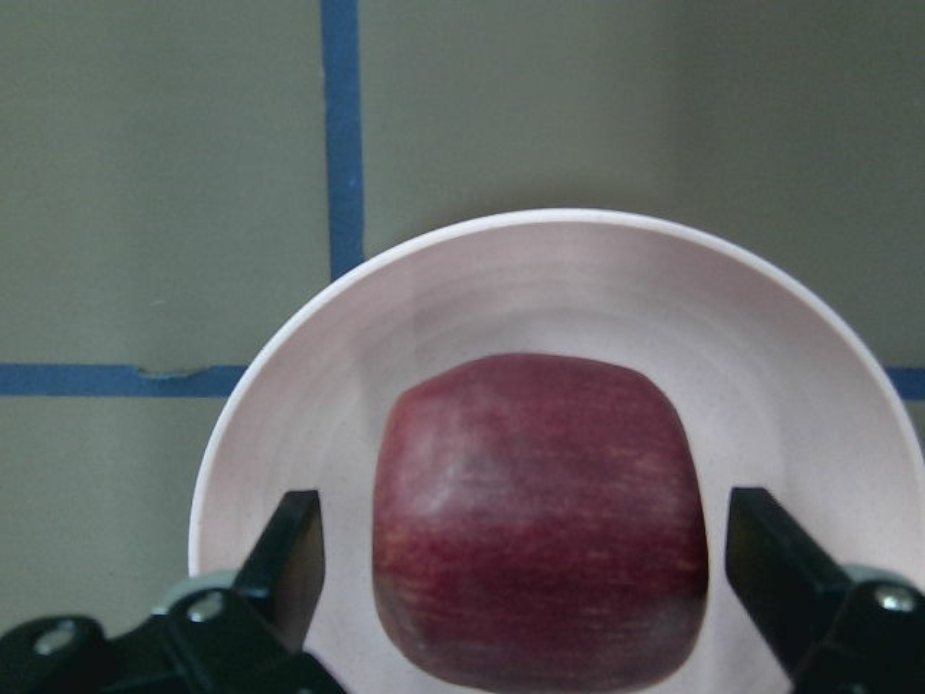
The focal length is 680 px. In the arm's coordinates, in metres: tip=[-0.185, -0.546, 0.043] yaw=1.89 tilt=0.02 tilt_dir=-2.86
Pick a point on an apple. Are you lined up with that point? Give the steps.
Apple: at (544, 521)
Where the gripper would land: (522, 508)
Offset right in the picture ≈ 0.002 m
Offset up in the picture ≈ 0.014 m
Picture right, in the arm's axes = (cos(yaw), sin(yaw)) = (cos(1.89), sin(1.89)) = (-0.314, 0.949)
Picture up, in the arm's axes = (-sin(yaw), cos(yaw)) = (-0.949, -0.314)
Move = offset right * picture right + offset up * picture up = 0.002 * (-0.314, 0.949) + 0.014 * (-0.949, -0.314) = (-0.014, -0.002) m
Target = tip + move = (-0.185, -0.546) + (-0.014, -0.002) = (-0.199, -0.548) m
Distance to move = sqrt((-0.014)^2 + (-0.002)^2) = 0.014 m
Lined up (within 0.02 m)? 0.014 < 0.02, so yes
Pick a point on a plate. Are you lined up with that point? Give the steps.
Plate: at (578, 276)
Where the gripper would land: (522, 508)
Offset right in the picture ≈ 0.017 m
Offset up in the picture ≈ 0.052 m
Picture right, in the arm's axes = (cos(yaw), sin(yaw)) = (cos(1.89), sin(1.89)) = (-0.314, 0.949)
Picture up, in the arm's axes = (-sin(yaw), cos(yaw)) = (-0.949, -0.314)
Move = offset right * picture right + offset up * picture up = 0.017 * (-0.314, 0.949) + 0.052 * (-0.949, -0.314) = (-0.055, 0.000) m
Target = tip + move = (-0.185, -0.546) + (-0.055, 0.000) = (-0.240, -0.546) m
Distance to move = sqrt((-0.055)^2 + 0.000^2) = 0.055 m
Lined up (within 0.02 m)? 0.055 >= 0.02, so no
